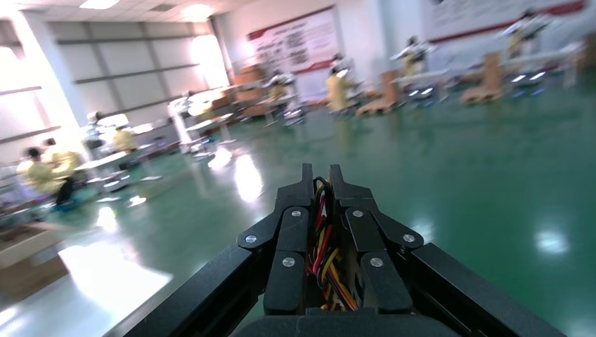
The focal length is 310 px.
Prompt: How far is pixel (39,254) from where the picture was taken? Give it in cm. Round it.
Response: around 164 centimetres

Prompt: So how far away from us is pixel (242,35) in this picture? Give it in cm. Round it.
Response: around 740 centimetres

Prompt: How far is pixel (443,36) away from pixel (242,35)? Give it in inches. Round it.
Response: around 177 inches

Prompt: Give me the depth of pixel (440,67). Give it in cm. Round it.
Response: around 549 centimetres

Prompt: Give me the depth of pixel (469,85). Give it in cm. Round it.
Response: around 531 centimetres

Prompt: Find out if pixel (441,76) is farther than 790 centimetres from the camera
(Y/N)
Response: N

